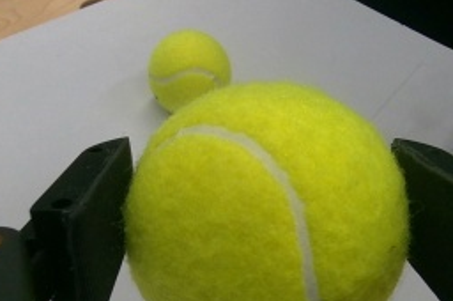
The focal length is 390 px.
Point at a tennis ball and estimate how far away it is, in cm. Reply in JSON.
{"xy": [264, 208], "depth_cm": 7.6}
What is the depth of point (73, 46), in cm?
36.0
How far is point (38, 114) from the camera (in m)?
0.30
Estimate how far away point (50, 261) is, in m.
0.08
